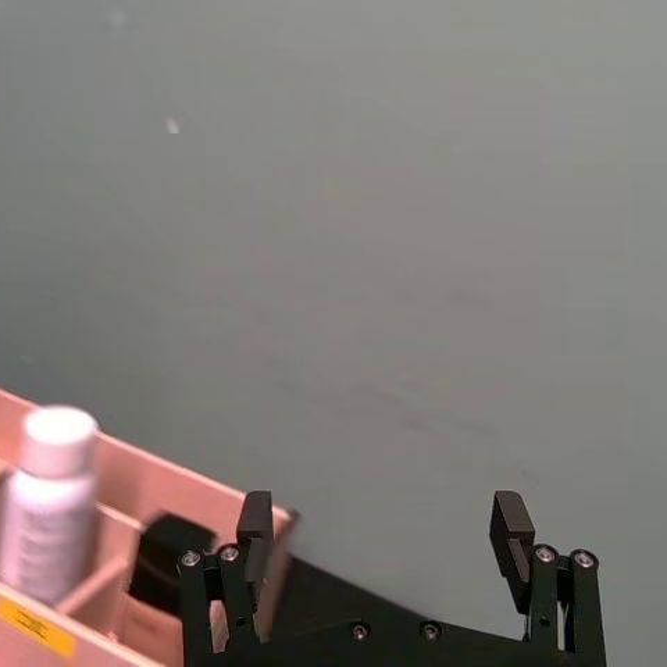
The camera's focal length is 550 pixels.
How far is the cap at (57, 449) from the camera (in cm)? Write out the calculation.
Real size ≈ 3.9 cm
Endpoints: (56, 477), (61, 406)
Size in pixels = sqrt((61 - 56)^2 + (477 - 406)^2) = 71 px
Depth = focal length * real size / size in pixels = 550 * 3.9 / 71 = 30.2 cm
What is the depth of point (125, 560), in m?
0.328
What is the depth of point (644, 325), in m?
0.421
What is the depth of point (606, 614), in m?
0.465
